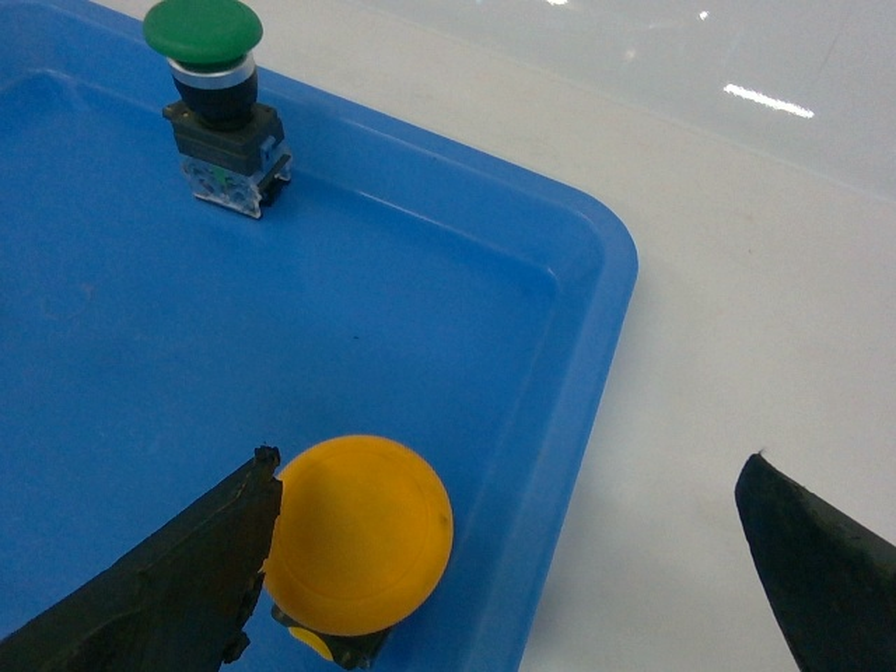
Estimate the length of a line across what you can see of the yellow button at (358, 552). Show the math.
Physical size ≈ 3.7 cm
Endpoints: (345, 636), (377, 437)
Size in the image = √((377 − 345)² + (636 − 437)²) = 202 px
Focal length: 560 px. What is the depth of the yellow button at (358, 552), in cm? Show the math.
Depth = focal length × physical size / size in the image = 560 × 3.7 / 202 = 10.3 cm
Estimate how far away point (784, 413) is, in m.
0.23
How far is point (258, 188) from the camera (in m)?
0.23
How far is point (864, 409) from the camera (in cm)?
23.7
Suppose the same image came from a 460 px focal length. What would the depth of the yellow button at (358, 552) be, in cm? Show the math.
Depth = focal length × physical size / size in the image = 460 × 3.7 / 202 = 8.4 cm
